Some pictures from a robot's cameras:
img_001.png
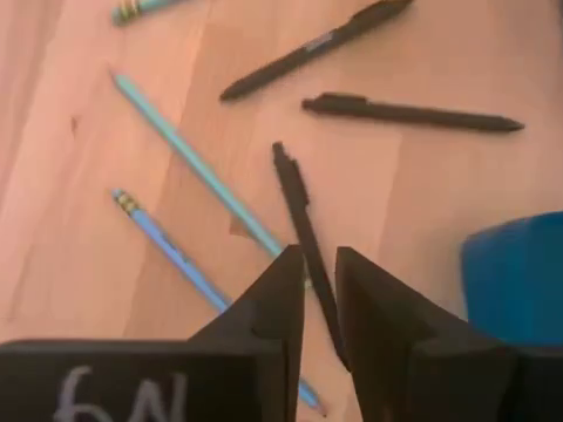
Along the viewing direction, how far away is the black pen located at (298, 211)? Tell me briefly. Approximately 9.0 inches.
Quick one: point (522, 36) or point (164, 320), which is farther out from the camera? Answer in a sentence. Point (522, 36) is further.
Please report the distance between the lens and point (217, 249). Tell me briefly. Approximately 9.0 inches.
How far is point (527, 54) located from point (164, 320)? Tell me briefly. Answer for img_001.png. Around 11.6 inches, point to point.
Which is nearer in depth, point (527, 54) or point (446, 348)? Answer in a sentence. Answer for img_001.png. That's point (446, 348).
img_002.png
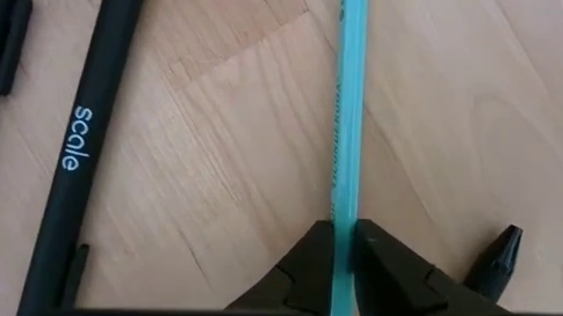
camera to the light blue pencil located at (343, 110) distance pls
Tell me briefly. About 4.1 inches.
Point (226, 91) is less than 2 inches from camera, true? no
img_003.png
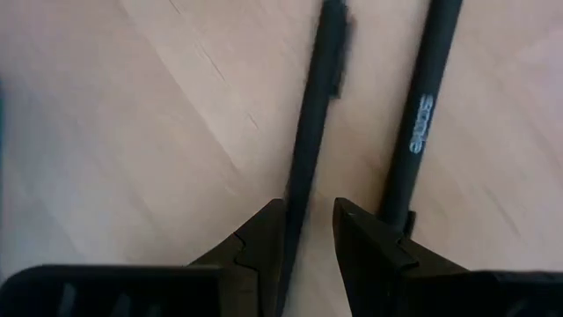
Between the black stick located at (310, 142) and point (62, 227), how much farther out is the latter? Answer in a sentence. Depth difference is 1.3 inches.
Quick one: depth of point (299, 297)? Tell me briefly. Looks like 4.8 inches.
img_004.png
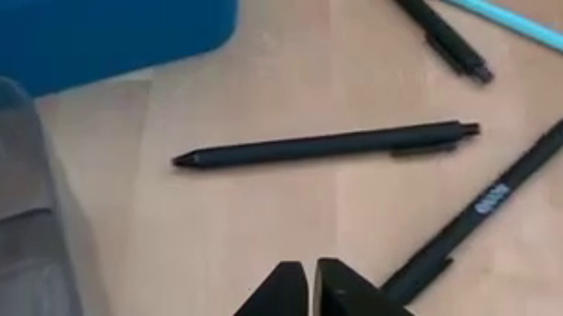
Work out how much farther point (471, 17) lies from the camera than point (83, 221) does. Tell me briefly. 2.7 inches farther.
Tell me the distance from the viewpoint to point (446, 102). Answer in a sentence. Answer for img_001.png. It's 9.8 inches away.
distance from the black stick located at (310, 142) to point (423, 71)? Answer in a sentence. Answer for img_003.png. It comes to 1.8 inches.
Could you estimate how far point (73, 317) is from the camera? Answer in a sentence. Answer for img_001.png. It's about 8.6 inches away.
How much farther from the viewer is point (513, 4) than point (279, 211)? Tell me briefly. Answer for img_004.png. Around 2.8 inches, I think.
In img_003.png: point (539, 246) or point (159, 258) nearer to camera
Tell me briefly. Going with point (539, 246).
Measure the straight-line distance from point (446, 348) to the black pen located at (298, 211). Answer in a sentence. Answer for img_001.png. My estimate is 6.8 inches.
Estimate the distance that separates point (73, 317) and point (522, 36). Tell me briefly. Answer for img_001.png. Close to 13.4 inches.
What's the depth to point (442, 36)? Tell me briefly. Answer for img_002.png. 4.1 inches or so.
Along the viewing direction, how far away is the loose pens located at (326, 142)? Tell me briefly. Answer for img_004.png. Somewhere near 11.1 inches.
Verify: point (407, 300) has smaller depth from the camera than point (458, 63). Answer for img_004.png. yes
